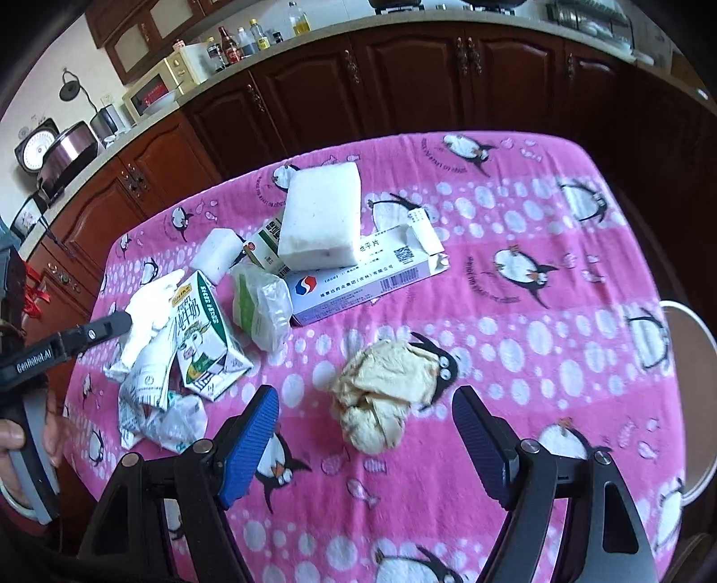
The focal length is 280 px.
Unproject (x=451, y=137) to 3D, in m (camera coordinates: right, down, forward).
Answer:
(0.094, -0.189, 0.233)

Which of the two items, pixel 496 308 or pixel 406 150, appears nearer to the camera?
pixel 496 308

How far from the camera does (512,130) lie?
0.807 meters

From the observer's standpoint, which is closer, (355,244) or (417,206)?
(355,244)

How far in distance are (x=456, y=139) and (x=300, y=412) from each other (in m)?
0.290

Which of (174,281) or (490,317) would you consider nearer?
(490,317)

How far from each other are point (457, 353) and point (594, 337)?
105mm

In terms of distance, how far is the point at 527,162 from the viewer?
209 mm

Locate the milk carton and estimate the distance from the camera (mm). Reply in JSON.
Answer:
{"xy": [204, 331], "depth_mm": 187}

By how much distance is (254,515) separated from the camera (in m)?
0.140

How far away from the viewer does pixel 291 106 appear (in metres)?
0.844

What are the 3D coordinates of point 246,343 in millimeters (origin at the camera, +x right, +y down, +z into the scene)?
(-97, 21, 219)

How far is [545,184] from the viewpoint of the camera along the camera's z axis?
0.661 ft

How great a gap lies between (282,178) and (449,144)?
18.8cm

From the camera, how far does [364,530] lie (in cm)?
12.5

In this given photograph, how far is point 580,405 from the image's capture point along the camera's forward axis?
12.6 cm

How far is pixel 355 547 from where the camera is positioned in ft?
0.394

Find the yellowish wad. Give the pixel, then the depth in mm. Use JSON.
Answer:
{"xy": [388, 395], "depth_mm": 133}

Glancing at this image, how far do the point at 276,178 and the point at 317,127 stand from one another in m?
0.906
